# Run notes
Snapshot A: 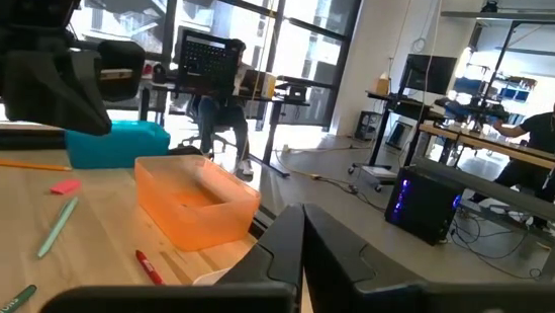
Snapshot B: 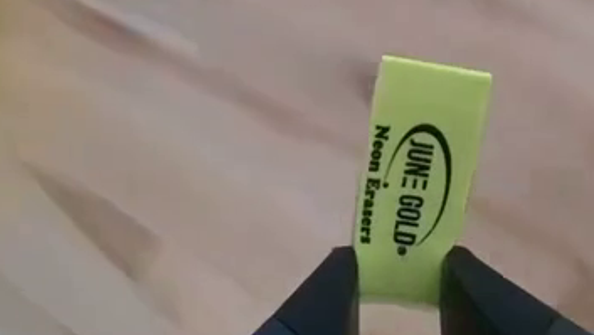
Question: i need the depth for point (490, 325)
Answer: The depth is 7.1cm.

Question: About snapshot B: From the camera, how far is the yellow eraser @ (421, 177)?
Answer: 9.9cm from the camera.

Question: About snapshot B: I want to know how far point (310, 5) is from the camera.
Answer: I'd say 25.7cm.

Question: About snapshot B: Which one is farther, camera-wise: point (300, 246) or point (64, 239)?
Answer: Point (64, 239) is farther.

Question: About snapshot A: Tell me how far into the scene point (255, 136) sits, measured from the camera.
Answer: About 417.8cm from the camera.

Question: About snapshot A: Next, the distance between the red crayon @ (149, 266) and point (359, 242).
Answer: Roughly 35.7cm.

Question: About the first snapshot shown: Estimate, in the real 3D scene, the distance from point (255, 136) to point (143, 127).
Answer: Roughly 350.6cm in a straight line.

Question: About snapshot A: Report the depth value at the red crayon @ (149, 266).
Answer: Close to 37.3cm.

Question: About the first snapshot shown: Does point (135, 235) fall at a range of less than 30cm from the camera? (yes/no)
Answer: No

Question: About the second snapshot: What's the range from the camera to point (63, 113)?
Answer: Roughly 33.8cm from the viewpoint.

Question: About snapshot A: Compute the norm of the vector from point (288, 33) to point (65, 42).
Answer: Approximately 442.7cm.

